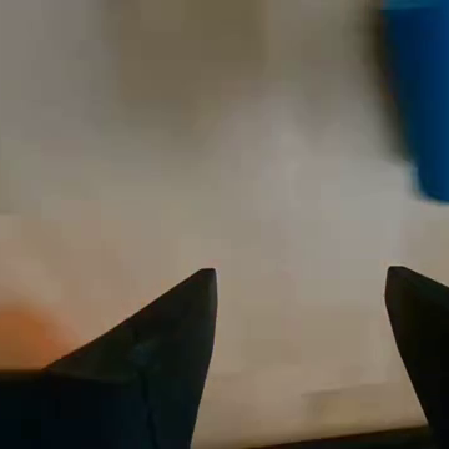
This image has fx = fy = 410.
[request] camera image wise should i go up or down to be aiming at the blue block near 448,101
[reply] Up
[request] depth from camera for the blue block near 448,101
A rough figure will do. Spell it out.
[reply] Four inches
[request] Horizontal alignment with the blue block near 448,101 requires moving which way, left or right?
[reply] Right
